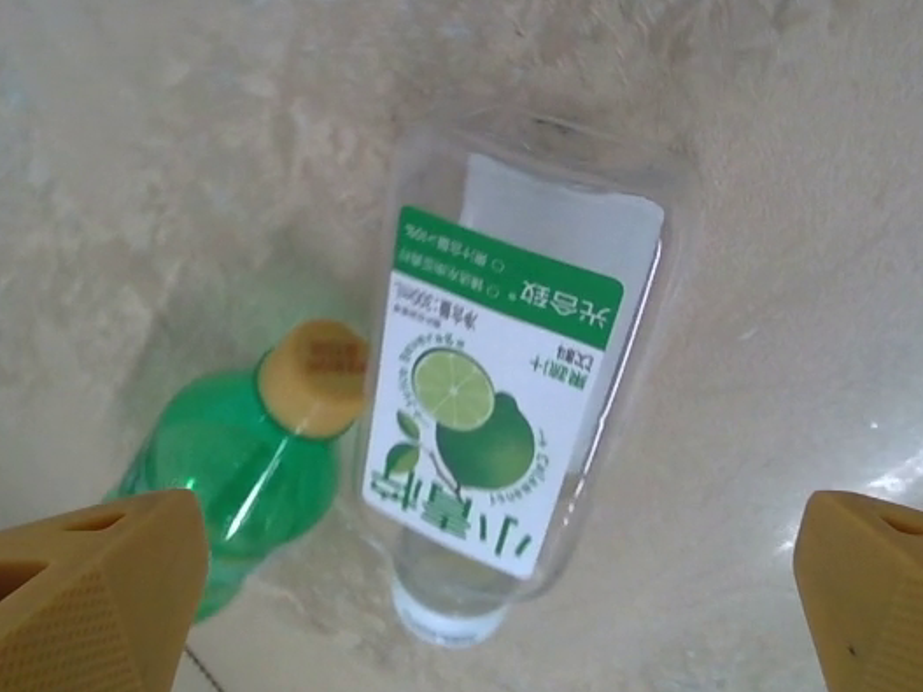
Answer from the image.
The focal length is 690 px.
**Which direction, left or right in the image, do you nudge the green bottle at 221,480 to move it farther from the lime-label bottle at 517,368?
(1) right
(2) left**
2

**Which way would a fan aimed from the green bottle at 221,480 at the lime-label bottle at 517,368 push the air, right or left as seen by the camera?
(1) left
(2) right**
2

